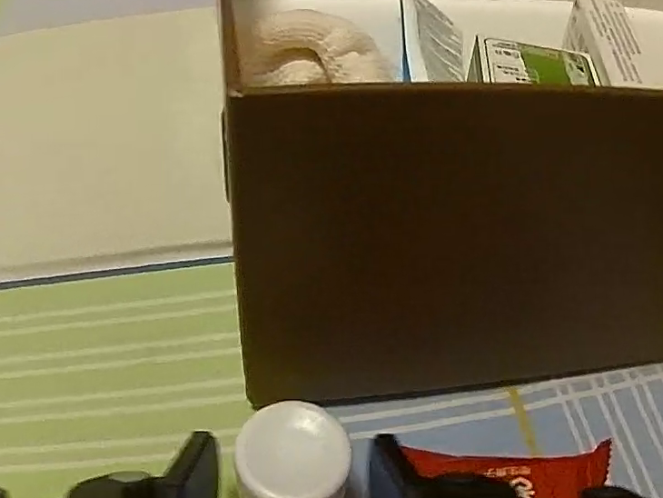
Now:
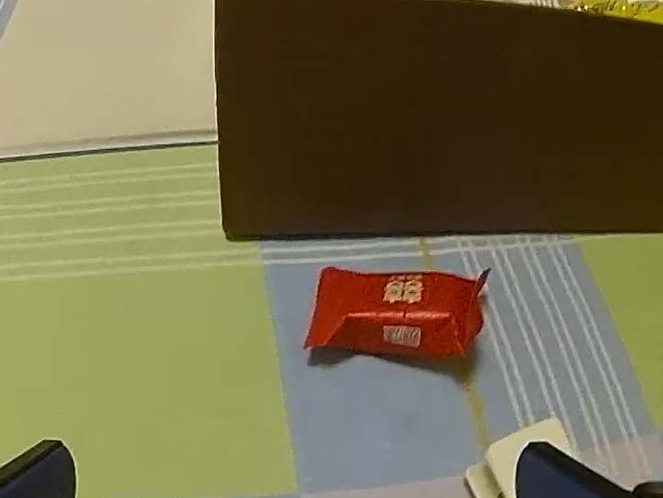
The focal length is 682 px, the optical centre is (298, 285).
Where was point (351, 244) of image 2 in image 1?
[420, 404]
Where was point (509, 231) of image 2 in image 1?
[610, 366]
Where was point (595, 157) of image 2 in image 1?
out of view
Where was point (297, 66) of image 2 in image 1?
[363, 200]
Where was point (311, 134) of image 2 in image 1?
[379, 287]
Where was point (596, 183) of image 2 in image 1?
out of view
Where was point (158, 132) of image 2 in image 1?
[151, 246]
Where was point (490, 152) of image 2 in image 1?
[618, 285]
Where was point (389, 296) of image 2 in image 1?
out of view
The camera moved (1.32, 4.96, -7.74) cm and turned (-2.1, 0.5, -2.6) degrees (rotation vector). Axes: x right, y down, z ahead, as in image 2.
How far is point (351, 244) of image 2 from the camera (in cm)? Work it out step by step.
Same point in image 1: (420, 404)
Lens distortion: small
Corrected for the turn = (420, 404) rotated by (2.1, -0.5, 2.6) degrees = (408, 383)
Shift in y = 383 - 244 = 139 px
Pixels from centre = 383 - 285 = 98 px
Depth = (focal length · move down - pixels from centre · move ahead) / shift = (682 · 4.96 - 98 · (-7.74)) / 139 = (3382.72 - (-758.52)) / 139 = 4141.24 / 139 = 29.8 cm
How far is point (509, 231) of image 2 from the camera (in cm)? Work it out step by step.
Same point in image 1: (610, 366)
Lens distortion: too large to triangulate
Depth by eye ≈ 29.7 cm
